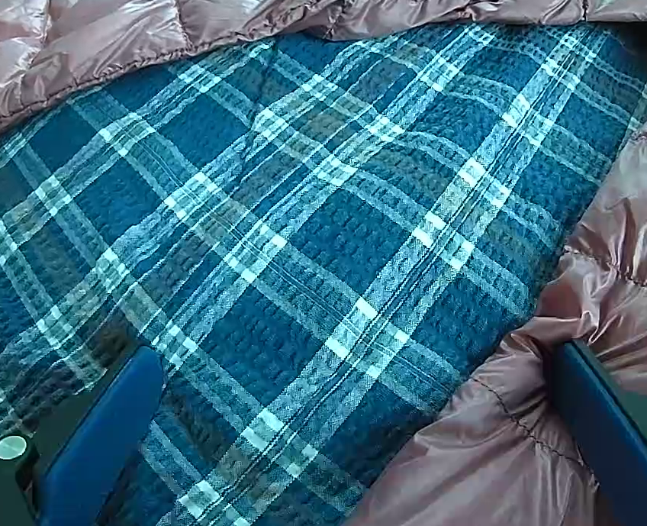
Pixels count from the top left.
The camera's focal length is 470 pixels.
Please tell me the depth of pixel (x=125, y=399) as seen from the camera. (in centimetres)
It's roughly 9.1 centimetres from the lens.
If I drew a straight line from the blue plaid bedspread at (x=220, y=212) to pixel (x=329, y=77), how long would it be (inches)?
I'd say 2.5 inches.
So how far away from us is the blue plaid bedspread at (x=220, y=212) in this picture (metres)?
0.124 metres.
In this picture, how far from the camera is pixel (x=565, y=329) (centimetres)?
That's 9.9 centimetres.
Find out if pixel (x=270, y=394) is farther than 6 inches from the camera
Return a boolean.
false
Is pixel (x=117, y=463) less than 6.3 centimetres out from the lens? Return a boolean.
false
